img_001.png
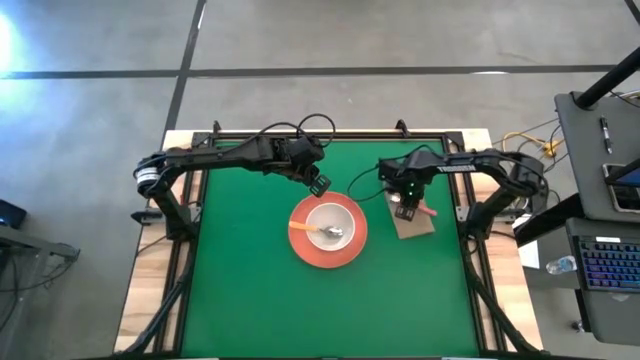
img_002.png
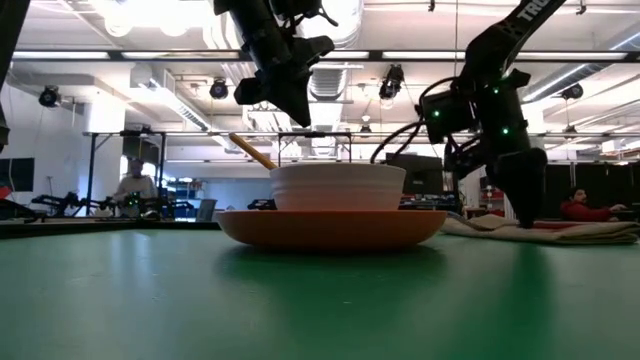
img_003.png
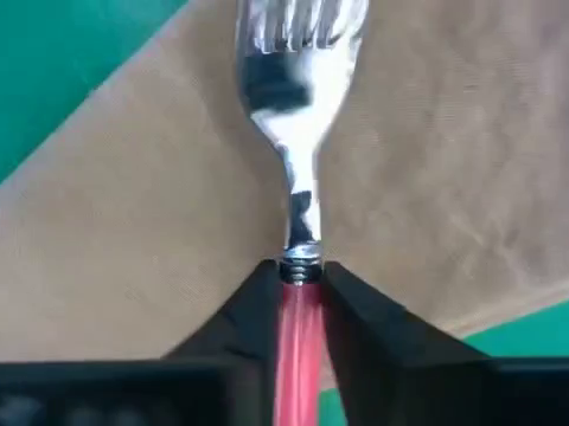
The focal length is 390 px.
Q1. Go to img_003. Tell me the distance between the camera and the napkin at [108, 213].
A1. 0.103 m

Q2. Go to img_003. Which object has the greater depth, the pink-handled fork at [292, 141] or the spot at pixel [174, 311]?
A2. the spot at pixel [174, 311]

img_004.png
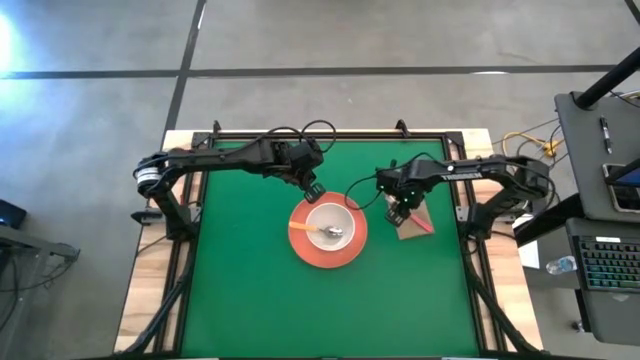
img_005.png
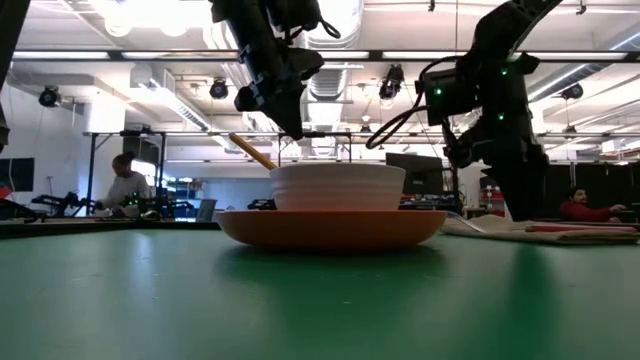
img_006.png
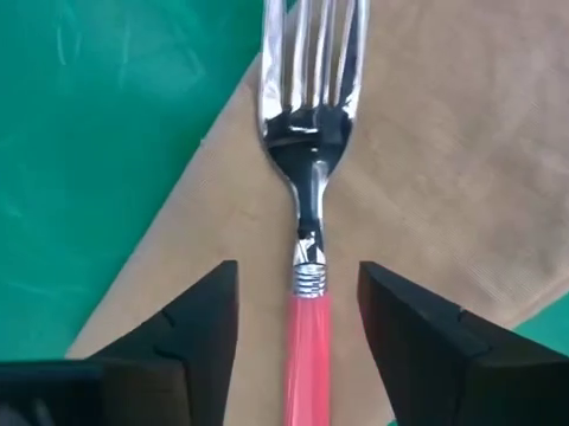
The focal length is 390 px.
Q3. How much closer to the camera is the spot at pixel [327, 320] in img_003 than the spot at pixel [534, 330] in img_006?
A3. 0.046 m

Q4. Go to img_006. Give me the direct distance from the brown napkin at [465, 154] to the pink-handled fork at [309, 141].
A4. 0.045 m

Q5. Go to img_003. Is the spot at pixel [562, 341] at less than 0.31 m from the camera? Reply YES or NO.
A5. YES

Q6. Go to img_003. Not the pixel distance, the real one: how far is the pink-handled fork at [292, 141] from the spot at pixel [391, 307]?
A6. 0.042 m

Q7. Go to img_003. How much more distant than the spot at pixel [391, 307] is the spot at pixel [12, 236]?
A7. 0.028 m

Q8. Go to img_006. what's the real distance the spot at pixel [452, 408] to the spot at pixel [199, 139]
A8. 0.090 m

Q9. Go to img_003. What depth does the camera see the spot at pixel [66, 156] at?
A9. 0.096 m

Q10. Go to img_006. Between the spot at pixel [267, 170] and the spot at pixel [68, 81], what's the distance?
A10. 0.061 m

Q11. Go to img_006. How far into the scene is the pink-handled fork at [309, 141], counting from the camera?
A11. 0.108 m

